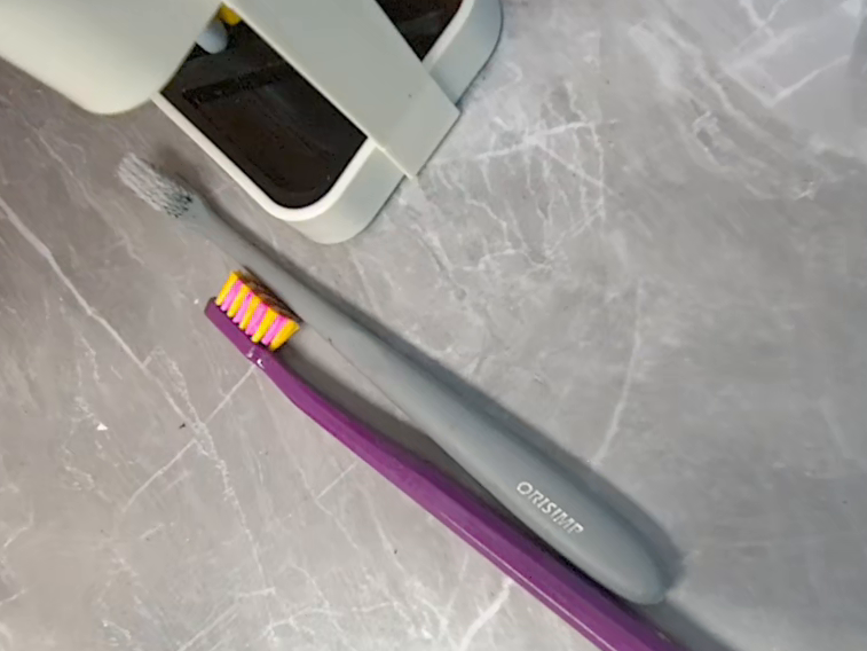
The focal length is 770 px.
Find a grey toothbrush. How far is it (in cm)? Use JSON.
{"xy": [520, 476], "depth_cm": 19.1}
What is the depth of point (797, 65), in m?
0.184
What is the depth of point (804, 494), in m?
0.176
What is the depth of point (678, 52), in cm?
19.3
